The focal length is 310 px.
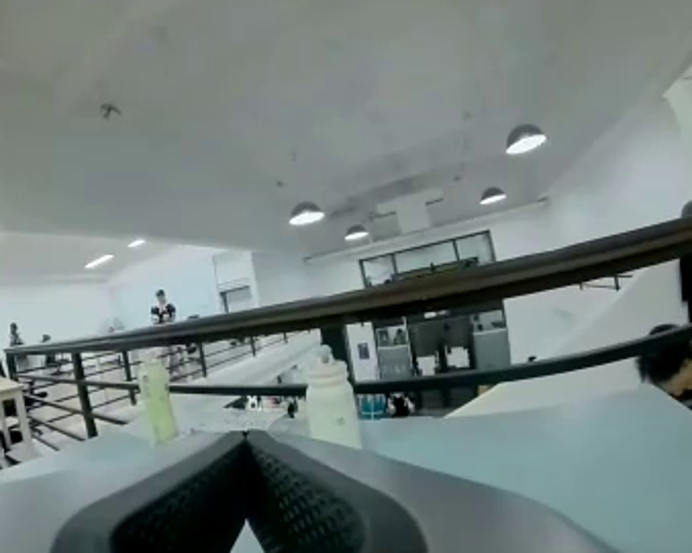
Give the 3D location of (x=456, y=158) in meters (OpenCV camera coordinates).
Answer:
(2.382, -2.421, 6.465)

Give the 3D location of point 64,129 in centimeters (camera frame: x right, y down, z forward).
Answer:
(-293.8, -169.4, 224.5)

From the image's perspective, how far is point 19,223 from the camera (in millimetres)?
1885

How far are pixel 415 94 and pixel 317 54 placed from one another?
1.73m

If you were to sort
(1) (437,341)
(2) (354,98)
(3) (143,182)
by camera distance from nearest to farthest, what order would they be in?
(3) (143,182), (2) (354,98), (1) (437,341)

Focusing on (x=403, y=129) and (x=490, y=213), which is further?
(x=490, y=213)

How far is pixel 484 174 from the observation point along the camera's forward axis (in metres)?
6.69

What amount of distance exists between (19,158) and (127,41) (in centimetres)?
162.3

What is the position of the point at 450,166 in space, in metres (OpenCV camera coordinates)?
(2.334, -2.348, 6.765)

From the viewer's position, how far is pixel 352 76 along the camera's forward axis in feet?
12.11

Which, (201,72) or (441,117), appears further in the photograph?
(441,117)

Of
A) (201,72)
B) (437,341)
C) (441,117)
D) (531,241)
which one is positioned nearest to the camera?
(201,72)

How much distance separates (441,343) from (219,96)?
7640mm

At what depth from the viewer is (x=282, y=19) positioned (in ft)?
8.31

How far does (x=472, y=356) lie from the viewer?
26.675 ft

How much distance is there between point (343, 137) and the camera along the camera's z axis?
5.01 metres

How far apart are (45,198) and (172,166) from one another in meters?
1.95

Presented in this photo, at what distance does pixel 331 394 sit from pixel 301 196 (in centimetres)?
647.9

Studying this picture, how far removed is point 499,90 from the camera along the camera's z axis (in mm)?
4382

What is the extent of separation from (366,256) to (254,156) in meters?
3.95

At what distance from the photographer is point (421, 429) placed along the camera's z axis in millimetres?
548

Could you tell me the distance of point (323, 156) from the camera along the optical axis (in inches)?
214.41

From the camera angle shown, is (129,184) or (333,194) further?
(333,194)
